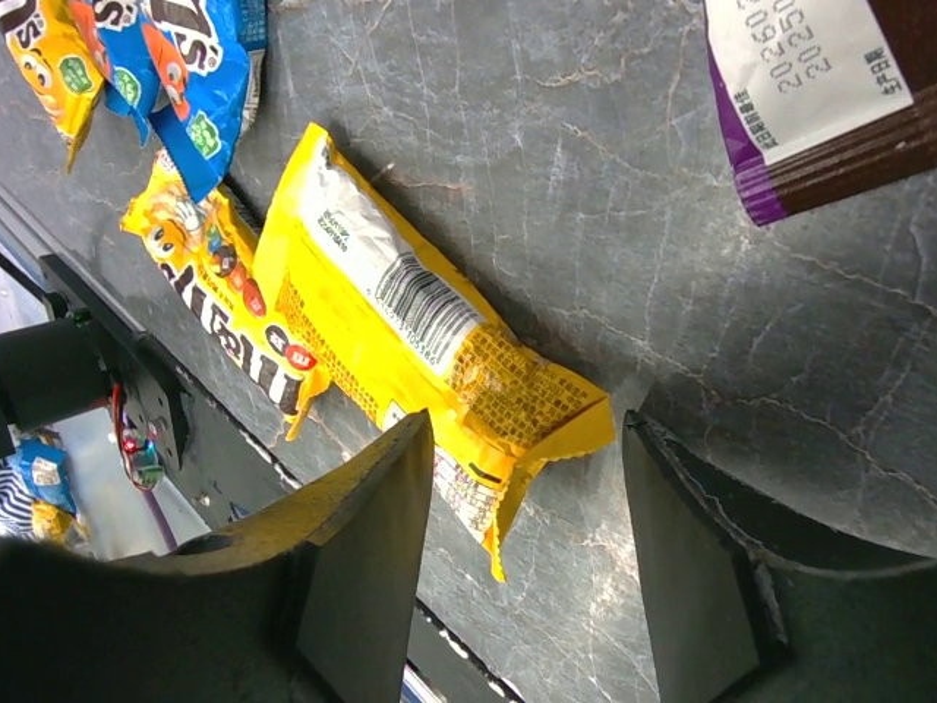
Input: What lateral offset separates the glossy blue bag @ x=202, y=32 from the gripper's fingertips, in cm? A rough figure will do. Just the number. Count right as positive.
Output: -10
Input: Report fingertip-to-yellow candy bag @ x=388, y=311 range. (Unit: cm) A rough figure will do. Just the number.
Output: 5
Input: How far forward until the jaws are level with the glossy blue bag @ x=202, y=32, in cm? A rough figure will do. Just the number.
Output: 12
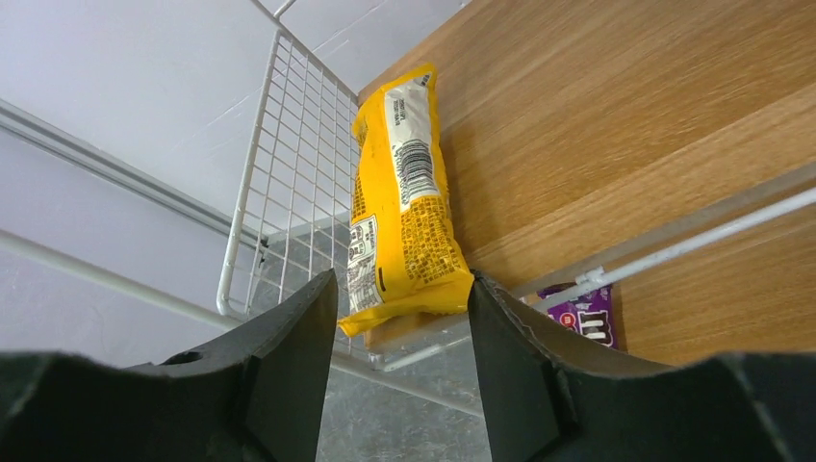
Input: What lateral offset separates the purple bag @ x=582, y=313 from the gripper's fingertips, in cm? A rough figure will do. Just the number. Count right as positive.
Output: +15
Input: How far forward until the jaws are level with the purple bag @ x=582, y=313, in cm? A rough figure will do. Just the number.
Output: 8
